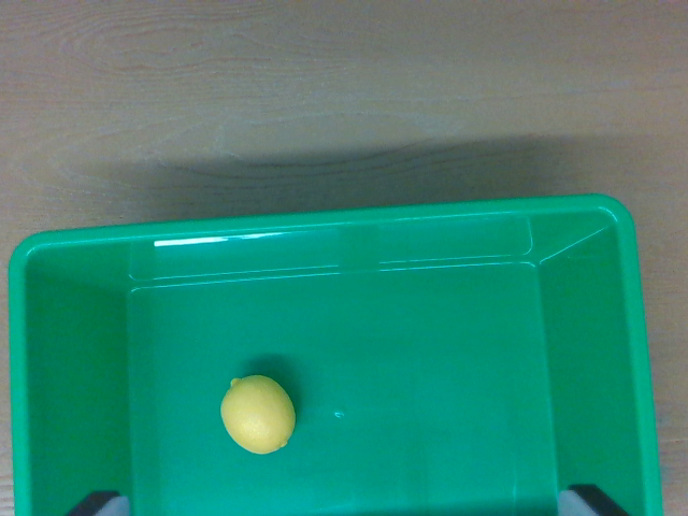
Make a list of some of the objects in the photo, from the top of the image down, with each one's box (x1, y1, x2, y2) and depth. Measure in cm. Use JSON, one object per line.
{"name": "green plastic bin", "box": [10, 196, 662, 516], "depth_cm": 53.7}
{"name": "yellow lemon", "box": [220, 375, 296, 455], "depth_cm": 48.8}

